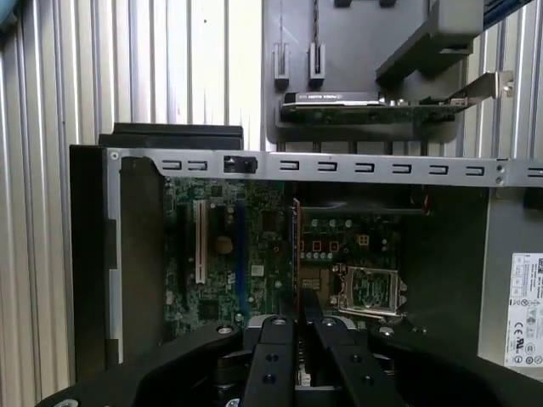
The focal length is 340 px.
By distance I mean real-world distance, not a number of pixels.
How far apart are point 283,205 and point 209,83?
0.15 metres

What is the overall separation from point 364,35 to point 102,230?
1.026 ft

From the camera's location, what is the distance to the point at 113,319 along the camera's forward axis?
0.689ft

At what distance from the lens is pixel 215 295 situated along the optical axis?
365 mm

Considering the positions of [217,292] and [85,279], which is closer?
[85,279]

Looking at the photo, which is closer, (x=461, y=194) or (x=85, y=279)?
(x=85, y=279)

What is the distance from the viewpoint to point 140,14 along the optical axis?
35.3cm

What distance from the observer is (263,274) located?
36.3 cm

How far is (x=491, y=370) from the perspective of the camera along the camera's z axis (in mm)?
83

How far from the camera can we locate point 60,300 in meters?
0.37

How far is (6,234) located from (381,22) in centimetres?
46.4

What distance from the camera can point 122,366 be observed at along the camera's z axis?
0.285 ft

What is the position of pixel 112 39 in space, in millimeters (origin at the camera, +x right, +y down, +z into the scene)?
(-169, -174, 356)

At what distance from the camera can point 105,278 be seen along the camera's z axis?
205 millimetres

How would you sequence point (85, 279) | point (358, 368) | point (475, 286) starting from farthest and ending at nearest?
point (475, 286), point (85, 279), point (358, 368)

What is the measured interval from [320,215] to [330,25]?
19.8 cm

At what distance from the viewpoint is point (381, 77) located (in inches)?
13.56

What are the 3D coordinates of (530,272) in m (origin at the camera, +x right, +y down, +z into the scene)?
(0.171, 0.045, 0.218)

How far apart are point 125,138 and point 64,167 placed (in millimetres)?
201

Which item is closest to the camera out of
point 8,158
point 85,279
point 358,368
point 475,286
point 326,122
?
point 358,368

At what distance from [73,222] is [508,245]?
0.28 m

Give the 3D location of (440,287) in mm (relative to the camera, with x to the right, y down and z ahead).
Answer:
(139, 69, 273)

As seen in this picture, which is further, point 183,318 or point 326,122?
point 183,318
